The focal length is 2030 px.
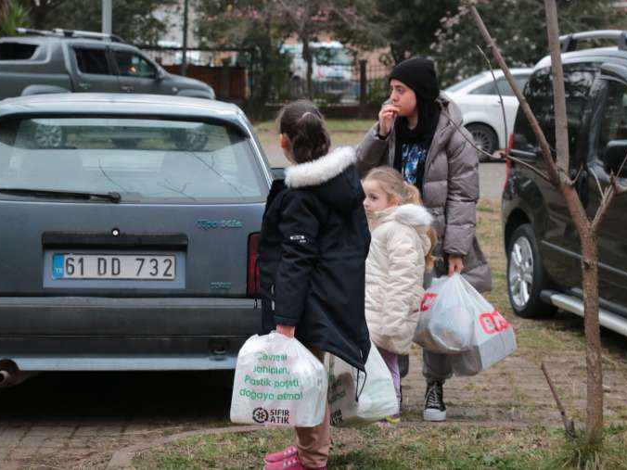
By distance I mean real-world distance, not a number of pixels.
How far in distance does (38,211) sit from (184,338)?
908 millimetres

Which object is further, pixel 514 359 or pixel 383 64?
pixel 383 64

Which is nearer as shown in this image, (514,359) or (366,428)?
(366,428)

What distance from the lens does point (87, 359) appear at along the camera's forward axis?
9501mm

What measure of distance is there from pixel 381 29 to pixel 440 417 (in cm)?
5242

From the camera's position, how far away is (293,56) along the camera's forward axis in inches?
2532

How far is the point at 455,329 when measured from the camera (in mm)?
9465

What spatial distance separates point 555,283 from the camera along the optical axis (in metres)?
14.6

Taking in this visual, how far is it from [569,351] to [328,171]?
20.3ft

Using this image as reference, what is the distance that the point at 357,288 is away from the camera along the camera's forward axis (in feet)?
25.1

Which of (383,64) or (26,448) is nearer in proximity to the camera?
(26,448)

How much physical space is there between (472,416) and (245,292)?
143 cm

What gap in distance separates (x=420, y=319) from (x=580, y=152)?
4.18m

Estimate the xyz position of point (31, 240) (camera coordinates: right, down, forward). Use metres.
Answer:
(-1.32, 0.03, 9.47)

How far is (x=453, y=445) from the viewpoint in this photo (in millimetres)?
8809

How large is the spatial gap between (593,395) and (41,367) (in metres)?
2.96

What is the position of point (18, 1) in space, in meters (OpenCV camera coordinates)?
(-8.60, -6.80, 59.06)

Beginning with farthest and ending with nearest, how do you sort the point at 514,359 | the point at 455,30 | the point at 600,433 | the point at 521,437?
the point at 455,30 > the point at 514,359 > the point at 521,437 > the point at 600,433

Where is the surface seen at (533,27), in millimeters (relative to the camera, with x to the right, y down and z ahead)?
(6146, -5796, 56626)

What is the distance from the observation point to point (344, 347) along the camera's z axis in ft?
24.8

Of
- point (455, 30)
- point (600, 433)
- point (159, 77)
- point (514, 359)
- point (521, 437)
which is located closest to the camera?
point (600, 433)

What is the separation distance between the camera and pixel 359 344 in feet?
25.3

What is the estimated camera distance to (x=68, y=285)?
953 centimetres
